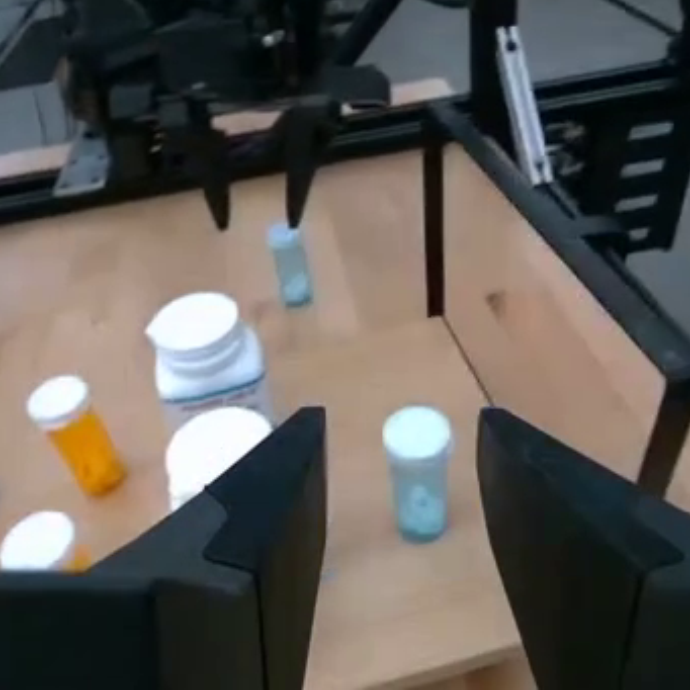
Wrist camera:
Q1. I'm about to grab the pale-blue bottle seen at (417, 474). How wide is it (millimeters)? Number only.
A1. 22

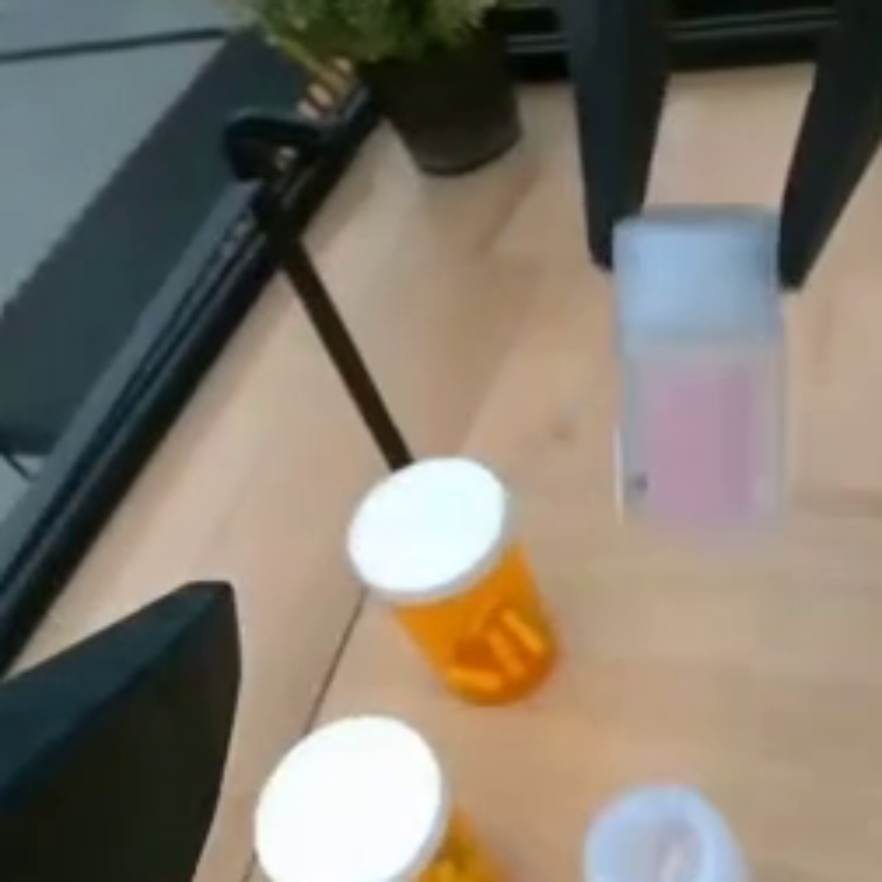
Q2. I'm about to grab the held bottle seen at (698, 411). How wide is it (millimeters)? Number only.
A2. 29

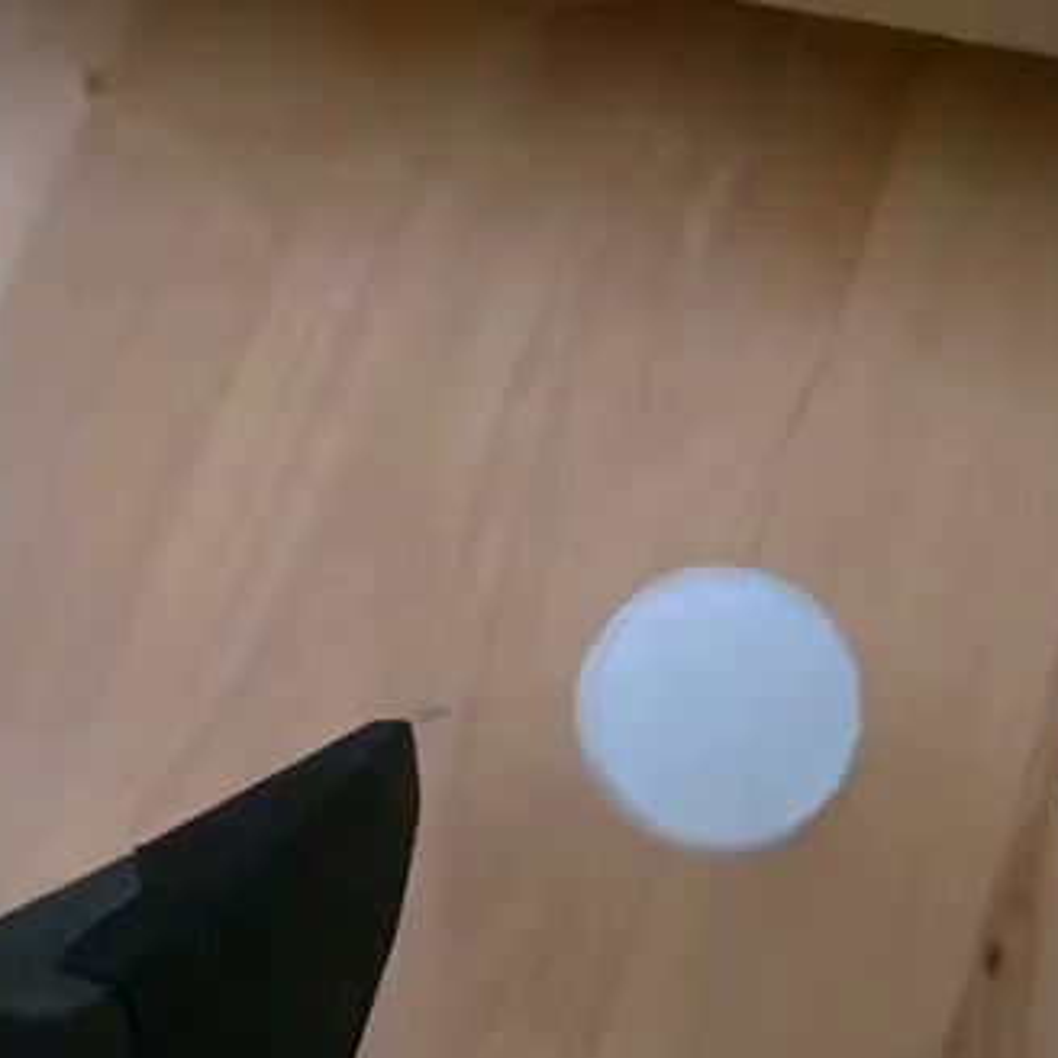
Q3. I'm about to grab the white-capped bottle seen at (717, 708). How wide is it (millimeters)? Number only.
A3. 28

